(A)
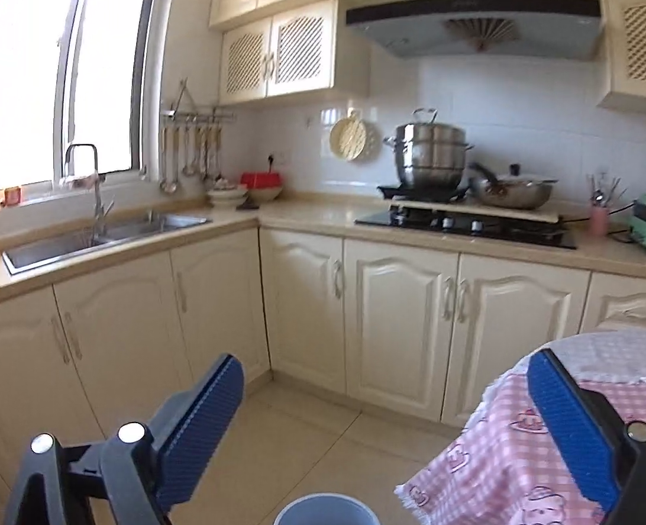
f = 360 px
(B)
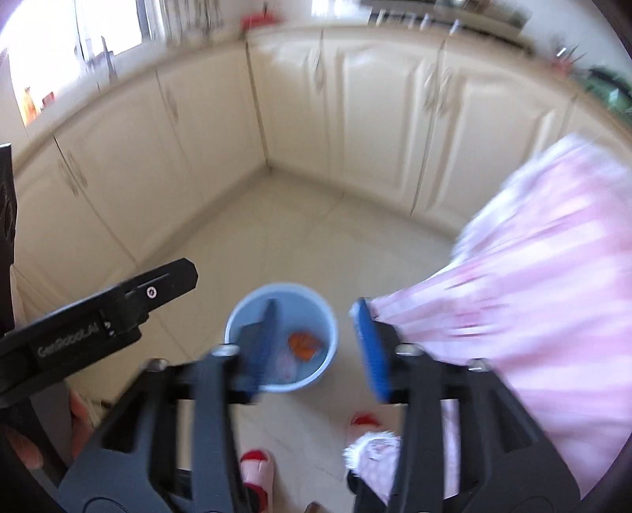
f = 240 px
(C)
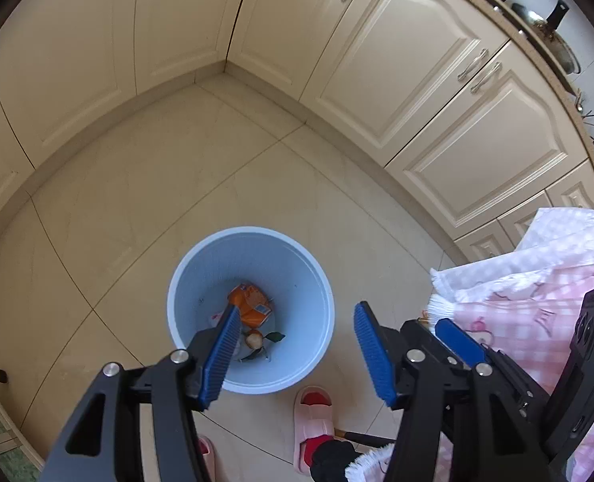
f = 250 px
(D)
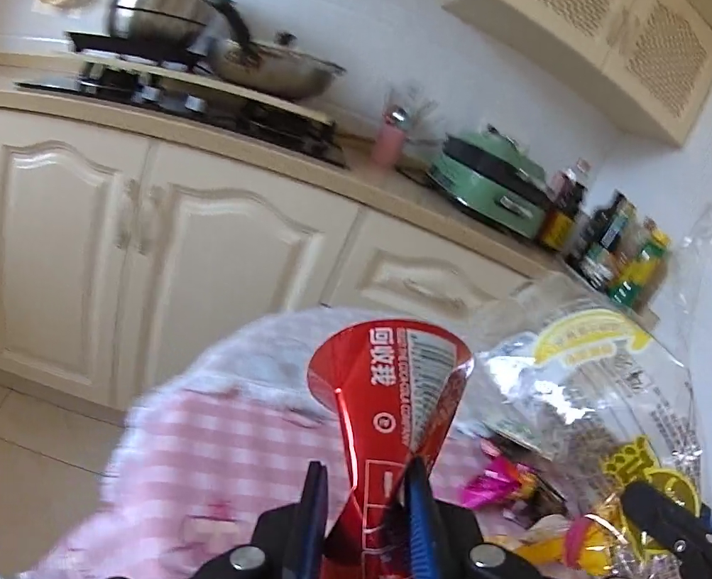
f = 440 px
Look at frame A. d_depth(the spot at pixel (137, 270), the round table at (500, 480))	68.6 cm.
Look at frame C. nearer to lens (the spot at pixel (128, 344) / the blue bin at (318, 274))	The blue bin at (318, 274).
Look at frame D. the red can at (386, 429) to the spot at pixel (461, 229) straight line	75.4 cm.
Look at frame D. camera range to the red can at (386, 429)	11.5 cm.
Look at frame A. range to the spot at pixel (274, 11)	147.4 cm.
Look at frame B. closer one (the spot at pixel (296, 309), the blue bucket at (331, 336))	The blue bucket at (331, 336).
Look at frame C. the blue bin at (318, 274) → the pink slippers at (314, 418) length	36.6 cm.
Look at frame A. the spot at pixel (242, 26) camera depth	163.4 cm.
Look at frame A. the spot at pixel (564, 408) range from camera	8.3 cm.
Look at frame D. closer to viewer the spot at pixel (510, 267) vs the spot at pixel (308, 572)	The spot at pixel (308, 572).
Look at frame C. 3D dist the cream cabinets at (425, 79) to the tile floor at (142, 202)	86.3 cm.
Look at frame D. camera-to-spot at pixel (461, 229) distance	82.6 cm.
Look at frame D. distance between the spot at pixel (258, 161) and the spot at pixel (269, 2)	70.2 cm.
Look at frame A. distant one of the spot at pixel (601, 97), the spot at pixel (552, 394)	The spot at pixel (601, 97).
